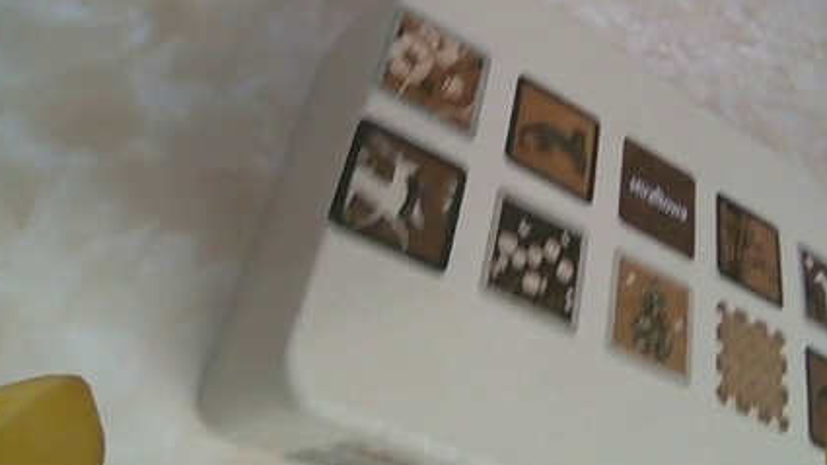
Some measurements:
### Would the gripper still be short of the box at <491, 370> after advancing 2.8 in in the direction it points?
yes

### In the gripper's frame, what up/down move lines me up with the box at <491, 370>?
down by 3.3 in

